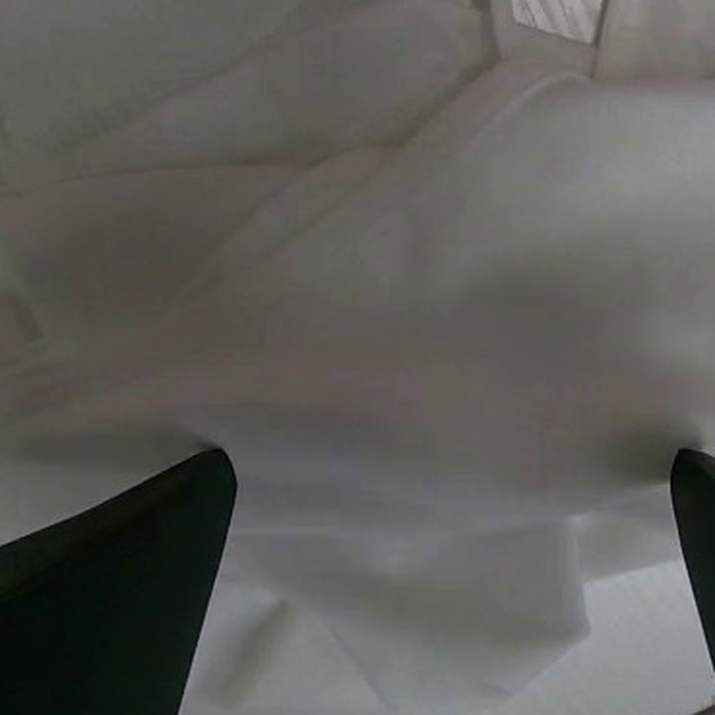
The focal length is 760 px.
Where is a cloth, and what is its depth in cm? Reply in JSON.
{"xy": [450, 262], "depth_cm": 14.4}
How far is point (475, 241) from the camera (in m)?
0.141
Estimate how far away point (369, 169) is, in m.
0.146
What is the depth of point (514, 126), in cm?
13.0
